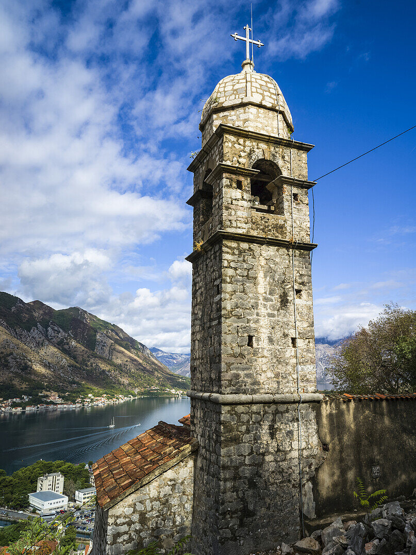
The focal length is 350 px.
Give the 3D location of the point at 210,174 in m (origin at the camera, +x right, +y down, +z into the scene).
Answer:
(0.05, -1.97, 6.62)

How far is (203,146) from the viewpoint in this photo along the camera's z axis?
7.34m

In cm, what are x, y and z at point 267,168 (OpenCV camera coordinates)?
(122, -224, 711)

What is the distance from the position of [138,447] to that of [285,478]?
3328mm

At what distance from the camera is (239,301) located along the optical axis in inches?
228

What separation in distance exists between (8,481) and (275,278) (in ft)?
194

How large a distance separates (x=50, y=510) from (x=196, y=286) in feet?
178

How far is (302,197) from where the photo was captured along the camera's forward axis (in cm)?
686

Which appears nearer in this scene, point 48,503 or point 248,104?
point 248,104

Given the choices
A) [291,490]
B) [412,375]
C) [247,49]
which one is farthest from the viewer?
[412,375]

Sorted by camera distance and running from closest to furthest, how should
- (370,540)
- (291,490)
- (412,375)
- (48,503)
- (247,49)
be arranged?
(370,540) < (291,490) < (247,49) < (412,375) < (48,503)

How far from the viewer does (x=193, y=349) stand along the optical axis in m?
6.89

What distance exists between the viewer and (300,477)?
18.2 feet

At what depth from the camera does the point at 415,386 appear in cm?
1684

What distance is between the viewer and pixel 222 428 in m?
5.22

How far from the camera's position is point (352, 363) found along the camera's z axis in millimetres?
20392

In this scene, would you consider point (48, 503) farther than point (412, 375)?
Yes

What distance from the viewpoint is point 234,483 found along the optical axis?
5.12 m

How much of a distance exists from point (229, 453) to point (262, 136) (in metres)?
5.64

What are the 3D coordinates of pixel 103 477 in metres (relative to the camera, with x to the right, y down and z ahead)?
(-1.93, 3.69, 6.40)

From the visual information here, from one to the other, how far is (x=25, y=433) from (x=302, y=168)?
86.3 metres

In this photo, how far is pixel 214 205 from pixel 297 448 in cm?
444

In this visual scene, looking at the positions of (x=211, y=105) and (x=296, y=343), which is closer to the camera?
(x=296, y=343)
